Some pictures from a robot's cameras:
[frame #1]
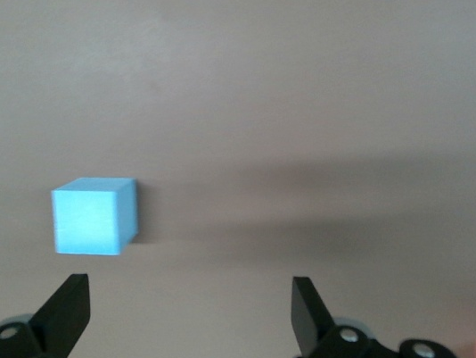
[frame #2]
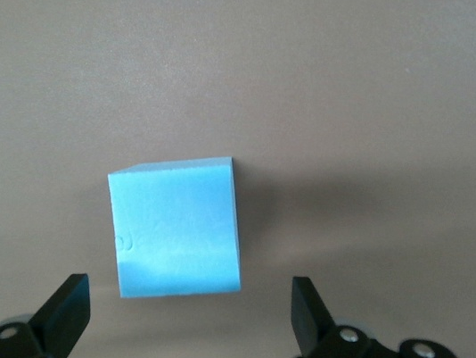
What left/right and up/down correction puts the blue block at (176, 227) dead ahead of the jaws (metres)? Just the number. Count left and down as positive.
[0.008, -0.028]
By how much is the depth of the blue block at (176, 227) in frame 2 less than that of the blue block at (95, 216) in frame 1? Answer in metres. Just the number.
0.151
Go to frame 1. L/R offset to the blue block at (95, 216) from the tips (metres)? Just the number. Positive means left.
0.097
